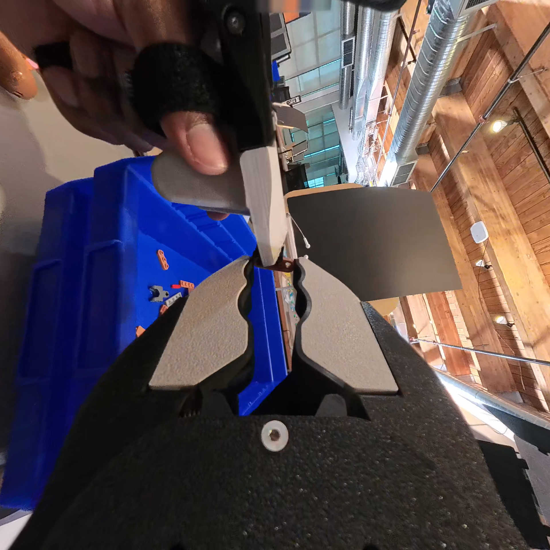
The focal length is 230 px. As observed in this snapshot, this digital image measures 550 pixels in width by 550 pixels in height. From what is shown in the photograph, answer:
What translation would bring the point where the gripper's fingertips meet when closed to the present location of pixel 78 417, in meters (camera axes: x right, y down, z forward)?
(-0.047, 0.043, -0.088)

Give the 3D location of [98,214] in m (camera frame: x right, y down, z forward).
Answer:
(-0.118, -0.041, 0.154)

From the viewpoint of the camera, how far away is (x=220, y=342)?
0.075 meters

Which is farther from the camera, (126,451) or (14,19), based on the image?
(14,19)

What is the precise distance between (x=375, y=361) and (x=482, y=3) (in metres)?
3.399

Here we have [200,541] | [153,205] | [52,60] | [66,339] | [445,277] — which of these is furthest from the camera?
[445,277]

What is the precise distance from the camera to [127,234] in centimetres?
15.3

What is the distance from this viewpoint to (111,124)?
0.117 metres

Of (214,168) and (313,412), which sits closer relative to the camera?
(214,168)

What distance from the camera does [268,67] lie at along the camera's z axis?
11.6 cm

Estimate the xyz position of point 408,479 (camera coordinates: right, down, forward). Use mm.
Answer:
(26, 39, 44)

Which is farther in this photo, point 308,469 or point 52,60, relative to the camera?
point 52,60

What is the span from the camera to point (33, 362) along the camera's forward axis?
5.61 inches

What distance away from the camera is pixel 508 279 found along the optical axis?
2.721 metres

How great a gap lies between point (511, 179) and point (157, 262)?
13.495 ft

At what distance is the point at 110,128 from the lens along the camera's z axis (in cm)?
12.0

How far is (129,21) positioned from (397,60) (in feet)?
21.820

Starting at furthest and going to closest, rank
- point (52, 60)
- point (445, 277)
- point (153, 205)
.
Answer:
1. point (445, 277)
2. point (153, 205)
3. point (52, 60)

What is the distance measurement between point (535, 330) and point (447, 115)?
3.021 meters

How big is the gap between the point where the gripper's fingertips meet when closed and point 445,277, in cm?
61.8

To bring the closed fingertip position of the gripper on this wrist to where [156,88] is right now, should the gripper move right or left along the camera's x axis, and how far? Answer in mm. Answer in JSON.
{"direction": "left", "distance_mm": 42}

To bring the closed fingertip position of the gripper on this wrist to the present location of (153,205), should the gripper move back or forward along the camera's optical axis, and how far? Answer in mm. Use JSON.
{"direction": "forward", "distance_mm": 62}

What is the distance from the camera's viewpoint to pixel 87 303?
5.44 inches

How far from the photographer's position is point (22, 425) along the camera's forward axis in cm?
13.4

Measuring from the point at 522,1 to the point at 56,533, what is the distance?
3953 mm

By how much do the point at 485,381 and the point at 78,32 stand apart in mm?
5210

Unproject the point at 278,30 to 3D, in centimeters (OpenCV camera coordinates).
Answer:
(2.6, -167.0, 157.6)
